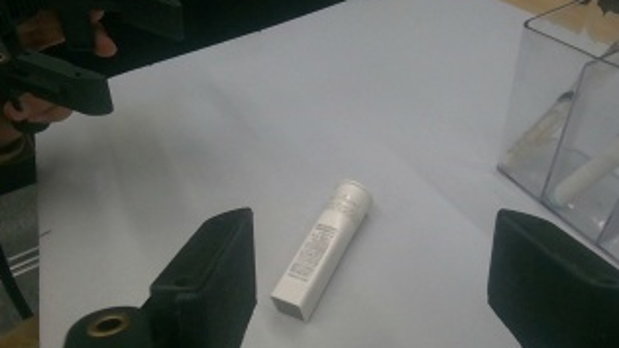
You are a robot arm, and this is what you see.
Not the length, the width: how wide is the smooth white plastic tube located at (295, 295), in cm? 2.1 cm.
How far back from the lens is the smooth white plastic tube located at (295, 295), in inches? 8.8 in.
